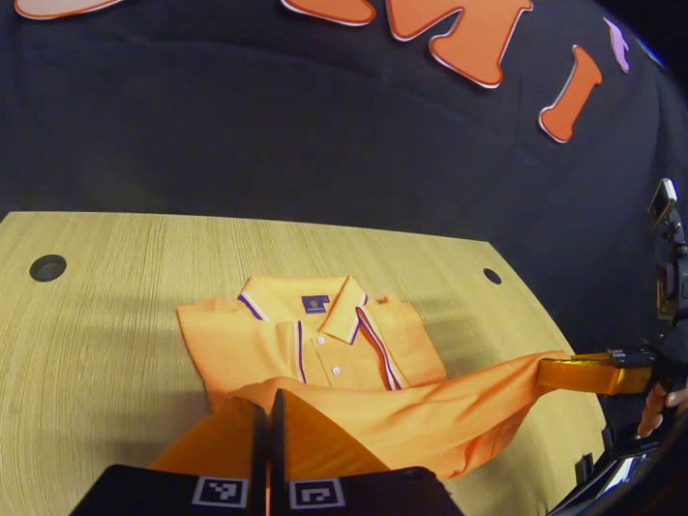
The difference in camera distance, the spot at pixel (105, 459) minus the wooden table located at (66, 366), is -47mm.
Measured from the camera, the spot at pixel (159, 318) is 299mm away.
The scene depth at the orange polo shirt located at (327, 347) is 347mm.
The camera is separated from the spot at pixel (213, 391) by 253mm.
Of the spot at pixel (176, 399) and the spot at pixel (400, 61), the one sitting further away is the spot at pixel (400, 61).
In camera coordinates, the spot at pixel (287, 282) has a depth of 412mm.
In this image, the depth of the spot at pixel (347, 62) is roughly 337mm.
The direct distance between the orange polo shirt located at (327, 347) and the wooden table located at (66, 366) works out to 295mm.
